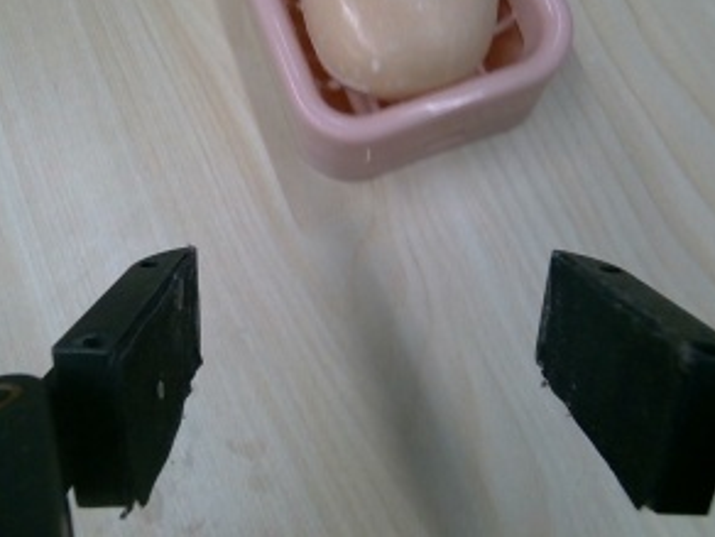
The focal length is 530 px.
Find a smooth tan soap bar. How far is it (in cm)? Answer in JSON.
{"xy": [400, 3], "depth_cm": 14.3}
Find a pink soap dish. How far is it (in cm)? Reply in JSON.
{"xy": [366, 136], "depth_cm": 14.8}
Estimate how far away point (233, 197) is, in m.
0.180
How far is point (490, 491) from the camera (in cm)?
16.1
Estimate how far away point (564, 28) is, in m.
0.151
